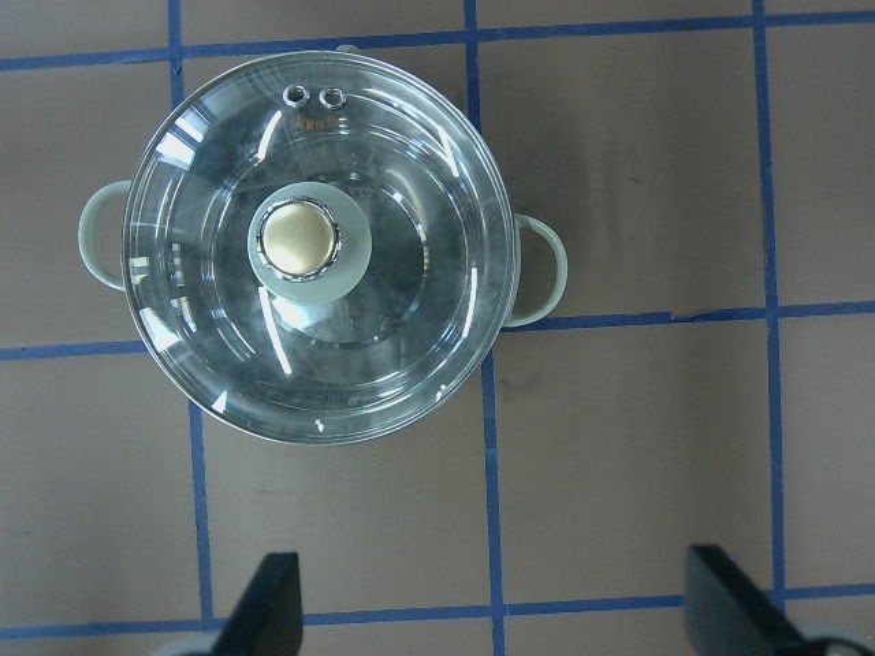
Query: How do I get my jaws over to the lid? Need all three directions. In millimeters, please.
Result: 73 millimeters to the left, 85 millimeters up, 174 millimeters forward
